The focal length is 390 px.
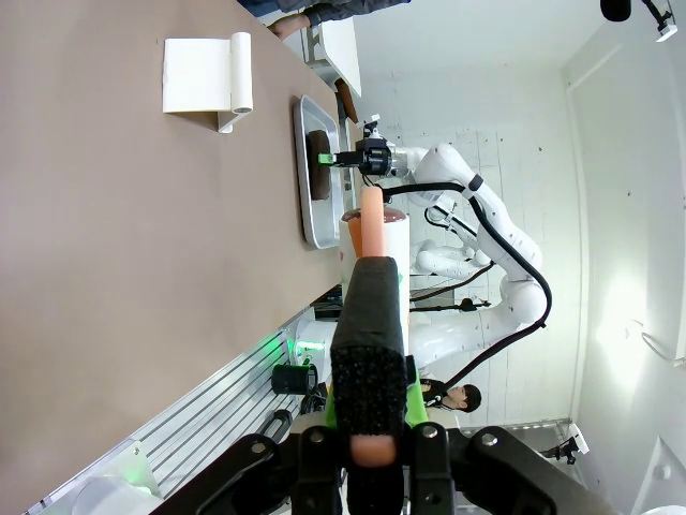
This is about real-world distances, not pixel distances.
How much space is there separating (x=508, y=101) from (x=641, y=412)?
3.020 metres

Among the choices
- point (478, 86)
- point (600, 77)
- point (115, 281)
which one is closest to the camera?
point (115, 281)

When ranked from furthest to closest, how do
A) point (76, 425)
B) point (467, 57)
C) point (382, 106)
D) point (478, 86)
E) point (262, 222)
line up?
point (382, 106)
point (478, 86)
point (467, 57)
point (262, 222)
point (76, 425)

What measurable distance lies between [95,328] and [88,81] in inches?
9.32

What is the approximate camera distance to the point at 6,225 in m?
0.216

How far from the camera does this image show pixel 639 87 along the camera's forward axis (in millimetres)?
1886

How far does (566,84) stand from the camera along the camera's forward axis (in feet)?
10.165

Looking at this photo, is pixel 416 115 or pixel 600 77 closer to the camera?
pixel 600 77

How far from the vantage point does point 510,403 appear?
12.827 feet

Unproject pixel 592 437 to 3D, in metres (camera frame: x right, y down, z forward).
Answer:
(2.493, 1.736, 3.059)

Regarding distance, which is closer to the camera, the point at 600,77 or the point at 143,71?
the point at 143,71

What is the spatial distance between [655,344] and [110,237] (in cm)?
299.9

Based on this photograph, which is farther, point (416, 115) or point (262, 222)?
point (416, 115)

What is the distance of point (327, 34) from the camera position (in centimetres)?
118.0

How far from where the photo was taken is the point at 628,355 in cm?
245.9

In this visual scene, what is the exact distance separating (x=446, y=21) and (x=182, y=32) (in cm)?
277.3

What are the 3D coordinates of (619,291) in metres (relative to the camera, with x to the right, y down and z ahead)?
(2.279, 0.229, 2.648)

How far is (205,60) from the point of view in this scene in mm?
419

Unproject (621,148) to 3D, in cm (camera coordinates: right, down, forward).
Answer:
(212.9, -87.8, 235.3)

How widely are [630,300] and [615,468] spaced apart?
1475mm

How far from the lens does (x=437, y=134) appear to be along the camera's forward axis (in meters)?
3.635

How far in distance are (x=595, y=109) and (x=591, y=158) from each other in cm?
46.7

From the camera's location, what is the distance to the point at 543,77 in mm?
3176
